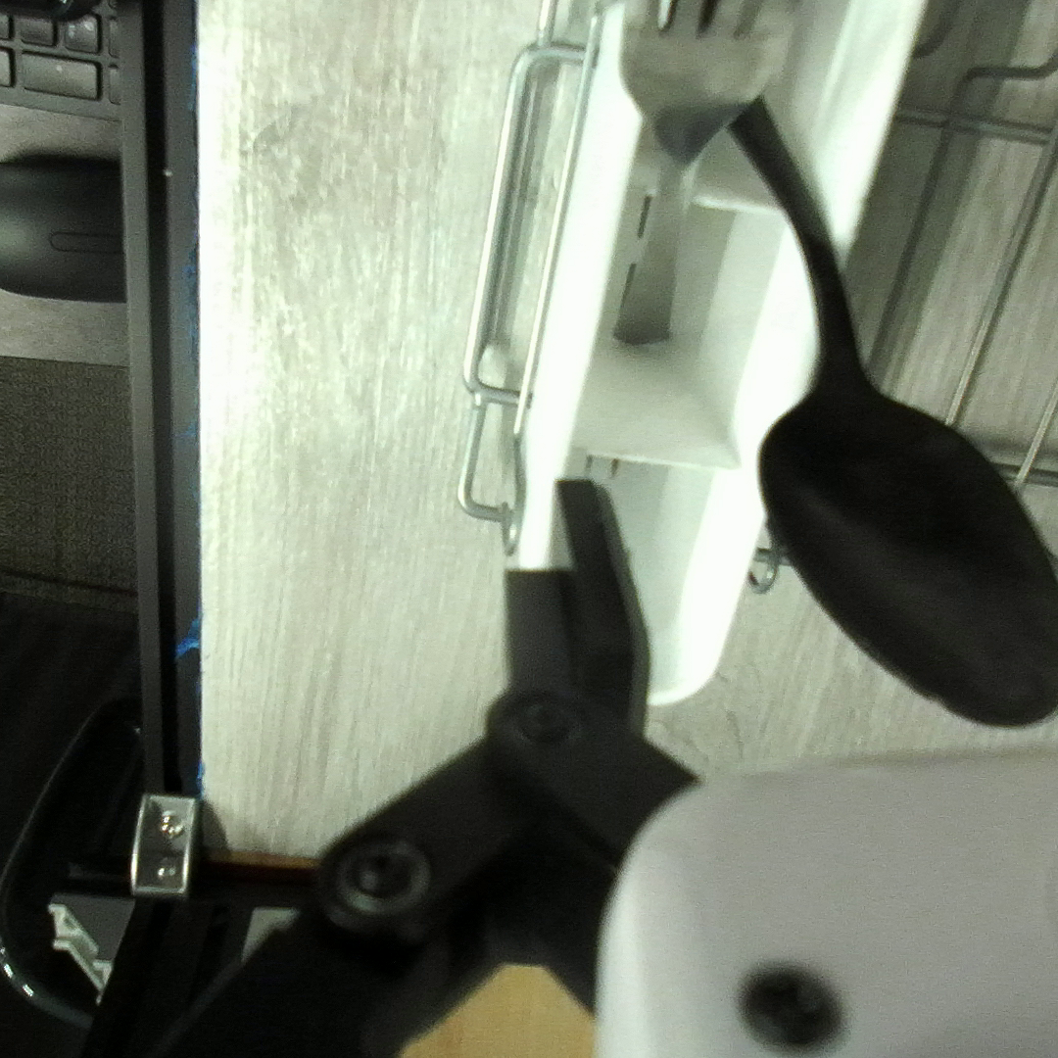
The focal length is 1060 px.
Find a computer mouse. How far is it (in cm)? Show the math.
Position in the image: (40, 228)
Edge pixels: (39, 154), (39, 297)
Apparent span = 297 - 154 = 143 px
True span: about 6.4 cm
Distance from the camera = focal length * true span / apparent span = 1060 * 6.4 / 143 = 47.4 cm
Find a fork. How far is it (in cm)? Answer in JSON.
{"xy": [695, 80], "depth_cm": 17.0}
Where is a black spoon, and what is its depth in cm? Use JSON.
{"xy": [910, 549], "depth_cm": 15.2}
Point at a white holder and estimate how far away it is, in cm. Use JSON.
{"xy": [658, 411], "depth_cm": 23.4}
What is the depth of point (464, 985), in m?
0.106
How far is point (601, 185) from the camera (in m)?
0.184
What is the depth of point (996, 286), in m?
0.283
